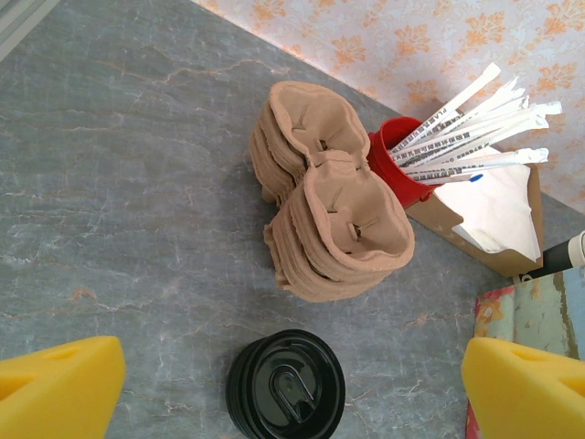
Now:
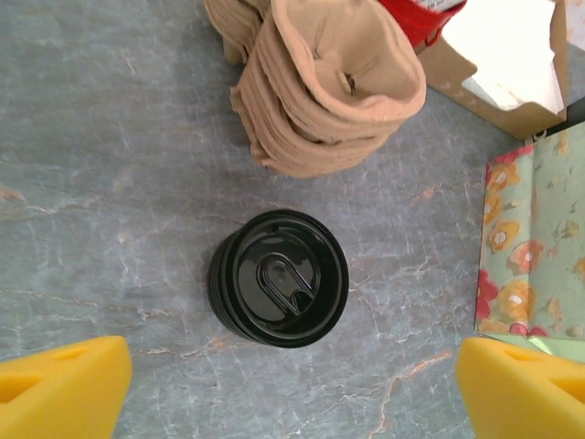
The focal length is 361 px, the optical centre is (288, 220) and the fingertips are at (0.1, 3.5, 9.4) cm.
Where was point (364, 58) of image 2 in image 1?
[368, 216]
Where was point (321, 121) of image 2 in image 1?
[332, 266]
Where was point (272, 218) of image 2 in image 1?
[288, 335]
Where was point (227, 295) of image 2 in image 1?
[246, 398]
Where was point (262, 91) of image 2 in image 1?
[290, 236]
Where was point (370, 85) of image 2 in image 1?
[372, 236]
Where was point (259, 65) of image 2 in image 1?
[289, 217]
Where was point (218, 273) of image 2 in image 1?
[239, 377]
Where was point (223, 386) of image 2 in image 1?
out of view
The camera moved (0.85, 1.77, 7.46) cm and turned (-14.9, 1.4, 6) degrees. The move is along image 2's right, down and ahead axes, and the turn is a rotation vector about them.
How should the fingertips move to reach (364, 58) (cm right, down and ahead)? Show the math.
Same point in image 1: (368, 216)
Lens distortion: small
Without the rotation = (368, 216) rotated by (14.9, -1.4, -6) degrees = (356, 112)
Shift in y = 112 - 58 = 54 px
Pixels from centre = 112 - 220 = -108 px
Depth = (focal length * move down - pixels from centre * move ahead) / shift = (361 * 1.77 - (-108) * 7.46) / 54 = (638.97 - (-805.68)) / 54 = 1444.65 / 54 = 26.8 cm
Right of the camera = (x - centre x) * depth / focal length = (364 - 288) * 26.8 / 361 = 5.6 cm
Down from the camera = (y - centre y) * depth / focal length = (58 - 220) * 26.8 / 361 = -12.0 cm
From the fingertips = (right, down, depth) - fingertips = (5.6, -12.0, 26.8) - (0.1, 3.5, 9.4) = (5.5, -15.5, 17.4) cm
Between the fingers? no
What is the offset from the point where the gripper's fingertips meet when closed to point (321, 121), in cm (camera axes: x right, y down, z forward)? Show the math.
Same point in image 1: (332, 266)
Lens distortion: small
Without the rotation = (332, 266) rotated by (14.9, -1.4, -6) degrees = (323, 167)
Shift in y = 167 - 121 = 46 px
Pixels from centre = 167 - 220 = -53 px
Depth = (focal length * move down - pixels from centre * move ahead) / shift = (361 * 1.77 - (-53) * 7.46) / 46 = (638.97 - (-395.38)) / 46 = 1034.35 / 46 = 22.5 cm
Right of the camera = (x - centre x) * depth / focal length = (321 - 288) * 22.5 / 361 = 2.1 cm
Down from the camera = (y - centre y) * depth / focal length = (121 - 220) * 22.5 / 361 = -6.2 cm
From the fingertips = (right, down, depth) - fingertips = (2.1, -6.2, 22.5) - (0.1, 3.5, 9.4) = (2.0, -9.7, 13.1) cm
Between the fingers? no
